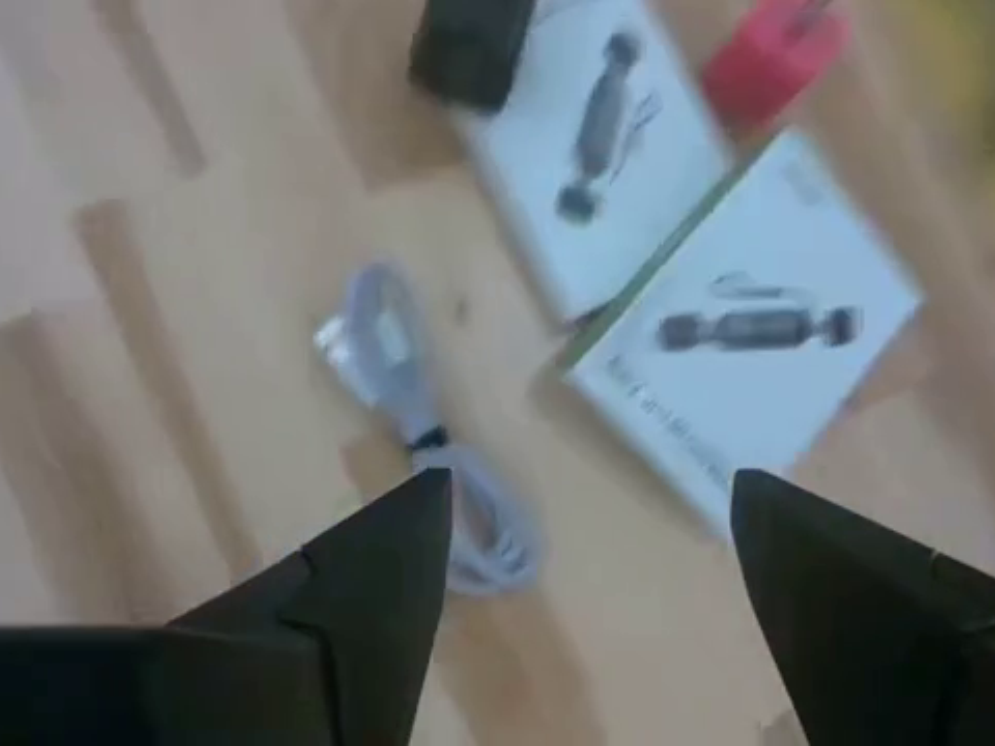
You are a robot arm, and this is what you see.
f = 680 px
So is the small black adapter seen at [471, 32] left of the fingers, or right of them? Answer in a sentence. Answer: The small black adapter seen at [471, 32] lies to the gripper's left.
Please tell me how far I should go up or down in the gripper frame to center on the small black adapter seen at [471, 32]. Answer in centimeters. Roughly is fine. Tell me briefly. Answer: It's 8 cm up.
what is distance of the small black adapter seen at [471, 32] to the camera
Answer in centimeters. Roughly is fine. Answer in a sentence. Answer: The small black adapter seen at [471, 32] lies at roughly 20 cm from the camera.
